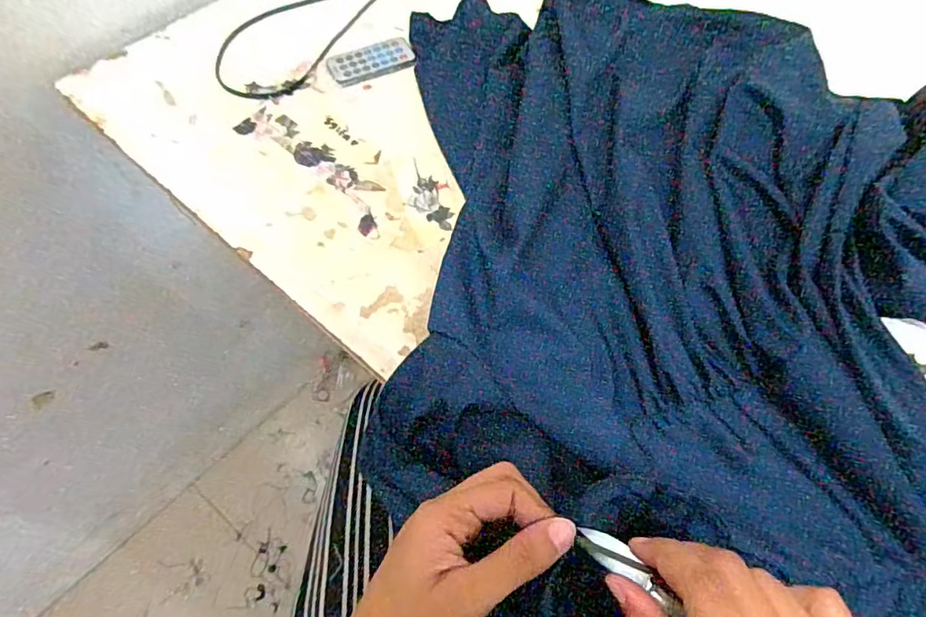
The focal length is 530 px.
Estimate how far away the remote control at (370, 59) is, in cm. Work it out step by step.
Opposite edges: (329, 74), (412, 50)
Actual size across the view ≈ 8.9 cm
Size in the image = √((412 - 329)² + (74 - 50)²) = 86 px
Distance = focal length · actual size / size in the image = 530 · 8.9 / 86 = 54.8 cm
